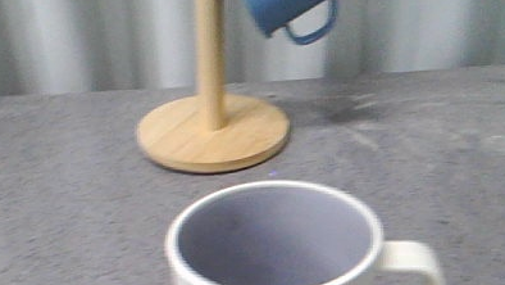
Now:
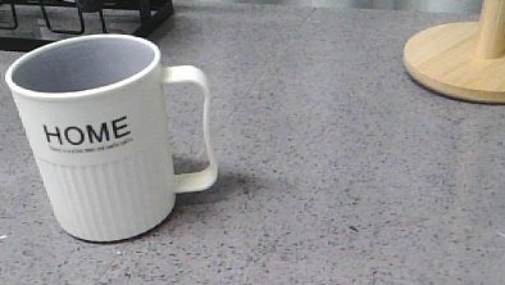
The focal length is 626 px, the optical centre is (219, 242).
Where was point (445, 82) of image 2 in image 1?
[177, 159]
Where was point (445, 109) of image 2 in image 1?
[180, 185]
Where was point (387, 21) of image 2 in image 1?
[124, 101]
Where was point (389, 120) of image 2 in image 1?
[129, 203]
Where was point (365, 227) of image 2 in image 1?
out of view
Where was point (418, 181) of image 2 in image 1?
[159, 264]
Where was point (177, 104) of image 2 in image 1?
out of view
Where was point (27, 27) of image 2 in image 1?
out of view
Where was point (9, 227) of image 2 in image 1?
out of view
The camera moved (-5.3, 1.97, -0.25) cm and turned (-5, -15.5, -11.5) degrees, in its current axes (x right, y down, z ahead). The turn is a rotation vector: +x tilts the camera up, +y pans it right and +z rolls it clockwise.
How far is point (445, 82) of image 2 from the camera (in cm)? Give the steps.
Same point in image 1: (177, 159)
Lens distortion: small
With the camera's turn undone = (177, 159) rotated by (5, 15.5, 11.5) degrees = (372, 111)
Shift in x = 372 − 445 = -73 px
Pixels from centre = 372 − 219 = 153 px
Depth = (focal length × move right − pixels from centre × move ahead) ÷ shift = (626 × (-5.3) − 153 × (-0.25)) ÷ (-73) = (-3317.8 − (-38.25)) ÷ (-73) = -3279.55 ÷ (-73) = 44.9 cm
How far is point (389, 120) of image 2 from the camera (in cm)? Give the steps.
Same point in image 1: (129, 203)
Lens distortion: small
With the camera's turn undone = (129, 203) rotated by (5, 15.5, 11.5) degrees = (314, 148)
Shift in x = 314 − 389 = -75 px
Pixels from centre = 314 − 219 = 95 px
Depth = (focal length × move right − pixels from centre × move ahead) ÷ shift = (626 × (-5.3) − 95 × (-0.25)) ÷ (-75) = (-3317.8 − (-23.75)) ÷ (-75) = -3294.05 ÷ (-75) = 43.9 cm
